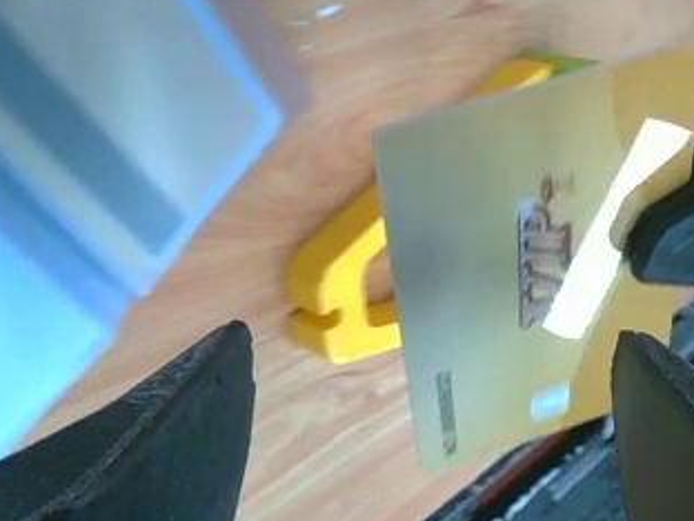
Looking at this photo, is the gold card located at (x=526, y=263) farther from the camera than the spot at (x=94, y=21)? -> no
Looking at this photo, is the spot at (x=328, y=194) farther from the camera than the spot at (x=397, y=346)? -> no
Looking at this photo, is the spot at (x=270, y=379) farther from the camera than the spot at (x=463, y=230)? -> yes
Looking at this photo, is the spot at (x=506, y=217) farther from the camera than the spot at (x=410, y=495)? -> no
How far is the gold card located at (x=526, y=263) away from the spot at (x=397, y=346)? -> about 20 cm
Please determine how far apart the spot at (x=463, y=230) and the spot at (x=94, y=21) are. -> about 11 cm
